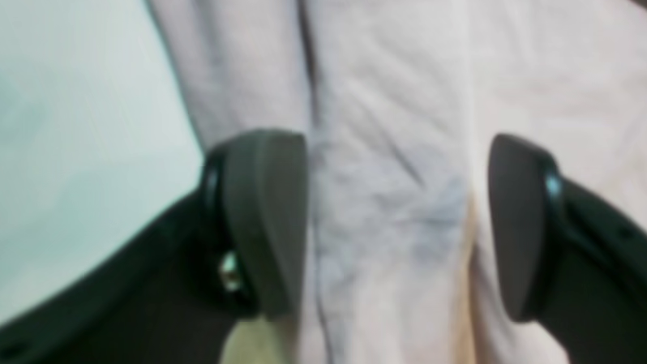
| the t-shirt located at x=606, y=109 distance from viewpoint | 6.0 inches |
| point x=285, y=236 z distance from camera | 3.7 inches |
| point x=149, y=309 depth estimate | 2.9 inches |
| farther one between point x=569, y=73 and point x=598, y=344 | point x=569, y=73 |
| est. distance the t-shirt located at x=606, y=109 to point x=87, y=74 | 6.8 inches |
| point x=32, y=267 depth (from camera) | 5.4 inches |
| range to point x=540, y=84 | 6.0 inches |
